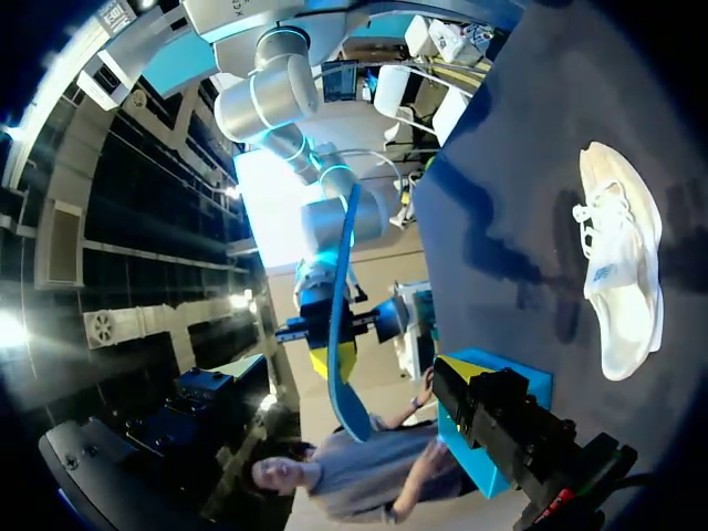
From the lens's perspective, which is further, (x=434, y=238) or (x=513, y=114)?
(x=434, y=238)

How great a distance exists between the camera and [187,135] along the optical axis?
3.286m

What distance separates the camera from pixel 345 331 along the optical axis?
0.283 metres

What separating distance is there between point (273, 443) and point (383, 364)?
4633 millimetres

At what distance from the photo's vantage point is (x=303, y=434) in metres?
2.112

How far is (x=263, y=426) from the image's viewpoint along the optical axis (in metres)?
4.833

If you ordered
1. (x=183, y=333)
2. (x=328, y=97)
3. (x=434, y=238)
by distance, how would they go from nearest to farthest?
(x=434, y=238) < (x=328, y=97) < (x=183, y=333)

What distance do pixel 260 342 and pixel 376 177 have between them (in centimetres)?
507.0

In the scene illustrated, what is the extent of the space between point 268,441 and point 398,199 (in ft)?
20.031

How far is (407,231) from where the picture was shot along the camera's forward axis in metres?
2.333

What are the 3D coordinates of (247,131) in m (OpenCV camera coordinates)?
(-0.185, -0.248, 0.331)

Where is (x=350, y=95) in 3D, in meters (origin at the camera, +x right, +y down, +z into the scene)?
(-0.019, -1.982, 2.109)

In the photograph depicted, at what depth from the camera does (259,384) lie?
0.299ft

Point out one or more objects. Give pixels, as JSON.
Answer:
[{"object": "shoe", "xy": [625, 267]}]

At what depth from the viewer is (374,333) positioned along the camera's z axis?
2433 mm

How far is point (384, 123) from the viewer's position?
2.174 m

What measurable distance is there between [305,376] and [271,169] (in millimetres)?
2189

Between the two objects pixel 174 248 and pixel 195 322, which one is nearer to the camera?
pixel 174 248
